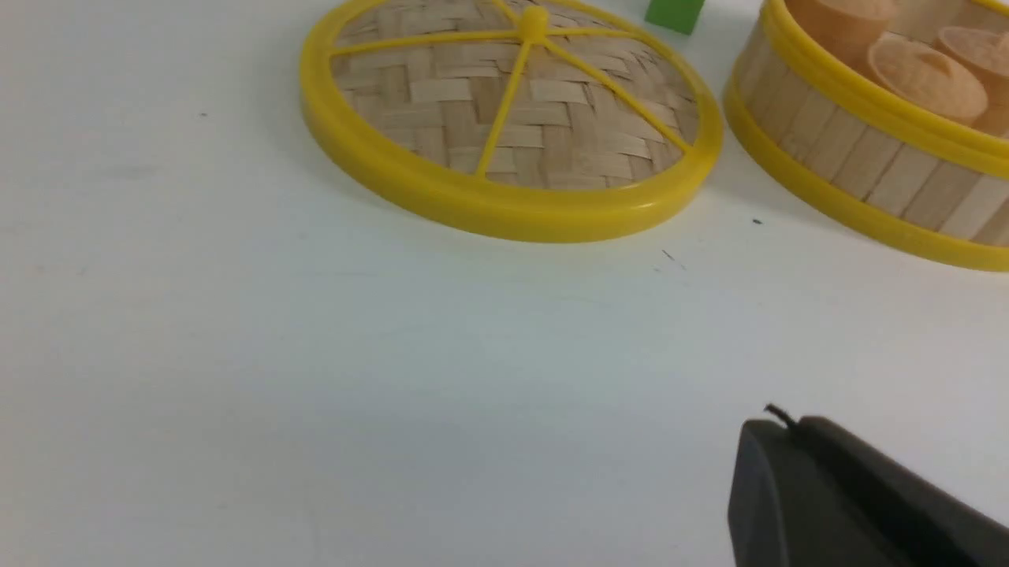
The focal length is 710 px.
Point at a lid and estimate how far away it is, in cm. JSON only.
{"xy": [579, 127], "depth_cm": 32.4}
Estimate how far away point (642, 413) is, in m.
0.25
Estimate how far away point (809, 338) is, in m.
0.30
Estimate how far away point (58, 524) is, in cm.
18.9
